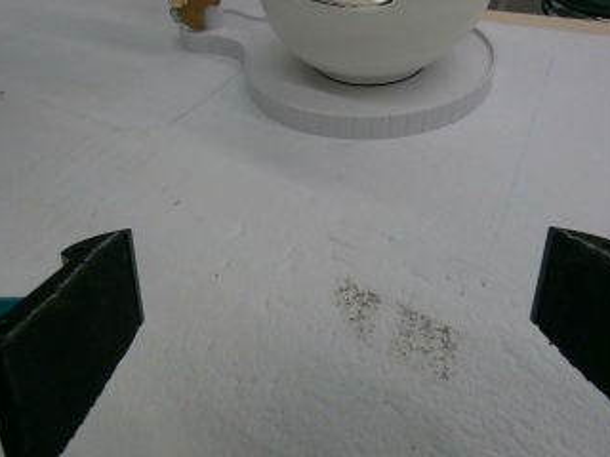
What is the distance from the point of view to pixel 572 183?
204 millimetres

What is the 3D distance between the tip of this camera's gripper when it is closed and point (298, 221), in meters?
0.09

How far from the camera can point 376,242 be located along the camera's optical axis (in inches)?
7.36

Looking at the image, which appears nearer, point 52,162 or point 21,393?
point 21,393

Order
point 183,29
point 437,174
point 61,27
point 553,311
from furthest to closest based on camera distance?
1. point 61,27
2. point 183,29
3. point 437,174
4. point 553,311

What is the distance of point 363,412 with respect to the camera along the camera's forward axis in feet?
0.45

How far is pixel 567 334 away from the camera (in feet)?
0.28

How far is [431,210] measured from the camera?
19.9 centimetres

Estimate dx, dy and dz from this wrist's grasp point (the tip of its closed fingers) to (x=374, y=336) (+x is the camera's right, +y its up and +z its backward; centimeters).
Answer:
(2.1, -3.4, -4.3)

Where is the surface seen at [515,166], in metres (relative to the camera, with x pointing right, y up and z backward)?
(0.108, 0.032, -0.216)

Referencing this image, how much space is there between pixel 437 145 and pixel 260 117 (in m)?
0.11

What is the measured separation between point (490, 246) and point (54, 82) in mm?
337

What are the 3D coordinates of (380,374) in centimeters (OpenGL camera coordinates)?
(2.6, -5.1, -14.6)

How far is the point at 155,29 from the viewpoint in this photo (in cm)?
38.4

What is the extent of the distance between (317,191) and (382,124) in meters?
0.06

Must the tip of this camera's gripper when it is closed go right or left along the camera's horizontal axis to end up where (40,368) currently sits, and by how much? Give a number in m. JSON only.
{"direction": "left", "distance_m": 0.044}

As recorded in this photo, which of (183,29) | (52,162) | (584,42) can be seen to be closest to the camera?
(52,162)

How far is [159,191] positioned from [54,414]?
0.561 ft

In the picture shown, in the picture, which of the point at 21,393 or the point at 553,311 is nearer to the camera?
the point at 21,393

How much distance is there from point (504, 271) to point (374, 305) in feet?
0.18

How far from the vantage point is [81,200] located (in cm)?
22.0

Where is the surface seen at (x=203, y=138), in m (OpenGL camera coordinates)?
(-0.063, 0.056, -0.253)

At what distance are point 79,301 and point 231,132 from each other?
0.650ft

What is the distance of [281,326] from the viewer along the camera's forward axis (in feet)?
0.53

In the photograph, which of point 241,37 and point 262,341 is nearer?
point 262,341

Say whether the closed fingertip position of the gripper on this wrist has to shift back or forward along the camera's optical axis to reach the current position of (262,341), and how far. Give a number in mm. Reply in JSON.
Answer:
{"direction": "forward", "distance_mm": 44}

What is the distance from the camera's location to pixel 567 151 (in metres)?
0.22
